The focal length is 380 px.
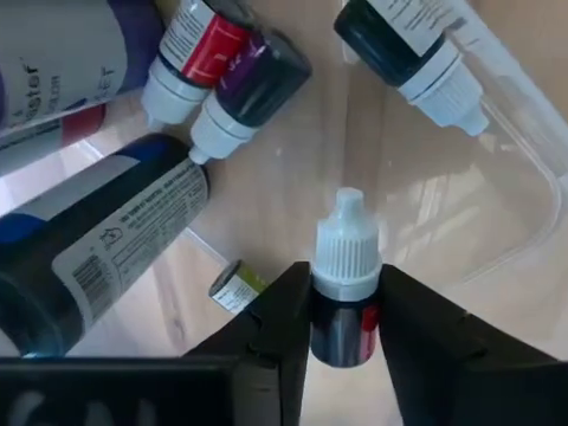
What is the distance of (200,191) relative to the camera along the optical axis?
137 millimetres

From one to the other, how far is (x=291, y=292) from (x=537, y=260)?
0.317ft

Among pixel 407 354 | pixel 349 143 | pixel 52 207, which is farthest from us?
pixel 349 143

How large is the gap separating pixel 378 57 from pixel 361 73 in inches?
0.81

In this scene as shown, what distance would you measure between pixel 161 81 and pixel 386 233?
89 mm

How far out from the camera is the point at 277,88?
0.108 meters

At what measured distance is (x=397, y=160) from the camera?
0.123 meters

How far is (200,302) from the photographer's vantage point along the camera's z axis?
0.598 feet

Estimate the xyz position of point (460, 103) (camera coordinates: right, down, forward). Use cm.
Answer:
(4.7, -2.9, 9.8)

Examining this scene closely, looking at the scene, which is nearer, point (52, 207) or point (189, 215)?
point (52, 207)

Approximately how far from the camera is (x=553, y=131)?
0.105 meters

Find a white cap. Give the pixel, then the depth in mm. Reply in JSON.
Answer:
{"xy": [344, 246], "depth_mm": 86}

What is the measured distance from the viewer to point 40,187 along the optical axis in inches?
6.85

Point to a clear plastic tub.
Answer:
[524,178]

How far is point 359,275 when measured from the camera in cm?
8.8

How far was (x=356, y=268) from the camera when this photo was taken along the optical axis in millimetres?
87

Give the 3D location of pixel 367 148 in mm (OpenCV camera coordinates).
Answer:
(27, -21, 124)

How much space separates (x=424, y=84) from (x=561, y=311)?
4.10 inches

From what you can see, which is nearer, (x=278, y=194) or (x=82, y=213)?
(x=82, y=213)
